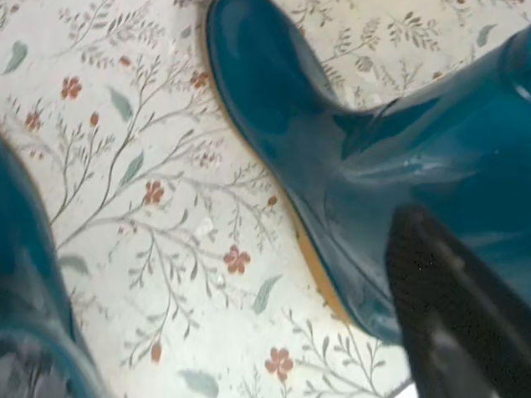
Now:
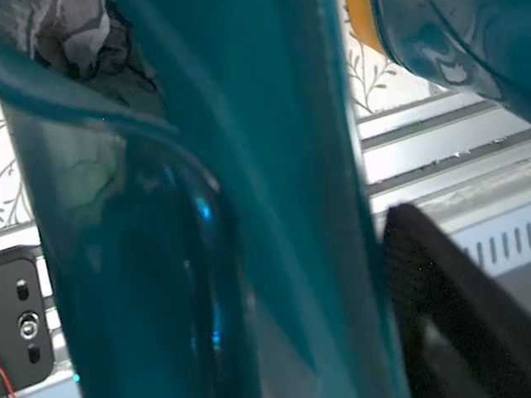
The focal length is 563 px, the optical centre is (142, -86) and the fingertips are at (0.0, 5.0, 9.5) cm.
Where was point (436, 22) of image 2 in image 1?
[377, 294]
